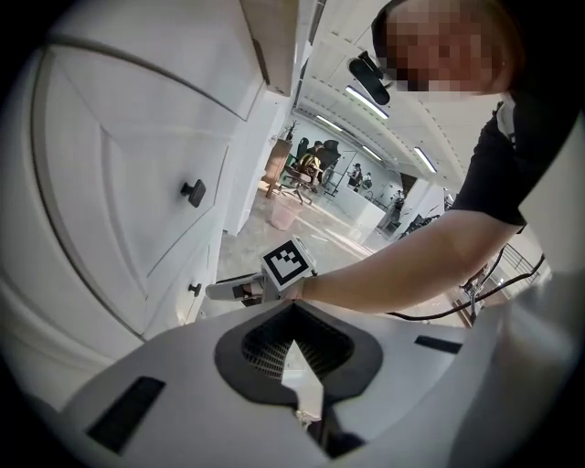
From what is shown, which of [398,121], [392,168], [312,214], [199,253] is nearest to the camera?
[199,253]

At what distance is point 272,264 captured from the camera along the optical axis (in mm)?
201

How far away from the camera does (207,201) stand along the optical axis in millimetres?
228

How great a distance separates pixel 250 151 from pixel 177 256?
2.311 feet

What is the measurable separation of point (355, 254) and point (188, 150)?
1.862m

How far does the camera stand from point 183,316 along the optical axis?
23.2 centimetres

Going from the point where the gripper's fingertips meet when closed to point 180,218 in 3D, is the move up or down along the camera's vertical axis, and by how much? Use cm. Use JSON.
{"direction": "up", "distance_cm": 7.2}

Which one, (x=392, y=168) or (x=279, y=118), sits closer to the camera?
(x=279, y=118)

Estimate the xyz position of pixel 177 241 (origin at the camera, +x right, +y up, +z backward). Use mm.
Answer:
(-161, -14, -162)

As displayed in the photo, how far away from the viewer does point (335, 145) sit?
2.164 meters

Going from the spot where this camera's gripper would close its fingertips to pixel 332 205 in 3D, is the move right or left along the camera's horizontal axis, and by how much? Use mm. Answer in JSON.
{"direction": "right", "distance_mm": 1066}

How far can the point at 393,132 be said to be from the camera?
333.5cm

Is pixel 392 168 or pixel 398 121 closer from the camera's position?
pixel 398 121

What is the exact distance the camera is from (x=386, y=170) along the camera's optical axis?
5.049 metres

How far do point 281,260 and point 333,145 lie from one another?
103.91 inches

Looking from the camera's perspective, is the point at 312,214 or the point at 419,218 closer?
the point at 312,214

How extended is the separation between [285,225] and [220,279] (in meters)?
0.812

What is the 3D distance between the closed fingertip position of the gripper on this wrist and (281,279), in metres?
0.090

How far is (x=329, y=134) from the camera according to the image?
5.097m

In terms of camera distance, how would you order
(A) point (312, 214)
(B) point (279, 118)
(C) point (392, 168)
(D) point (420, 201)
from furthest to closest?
(C) point (392, 168) > (D) point (420, 201) > (A) point (312, 214) > (B) point (279, 118)

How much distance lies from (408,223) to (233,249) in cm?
629.3

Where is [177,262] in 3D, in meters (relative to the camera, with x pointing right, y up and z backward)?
(-0.179, -0.048, -0.178)

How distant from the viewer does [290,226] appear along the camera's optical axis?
4.945ft

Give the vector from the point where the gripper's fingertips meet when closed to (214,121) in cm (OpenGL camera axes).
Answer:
(-10.2, 18.7, -1.7)

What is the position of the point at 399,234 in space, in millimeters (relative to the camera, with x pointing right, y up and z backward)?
(4291, -95, -4770)

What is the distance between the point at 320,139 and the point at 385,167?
317.4 cm

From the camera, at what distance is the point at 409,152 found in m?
3.722
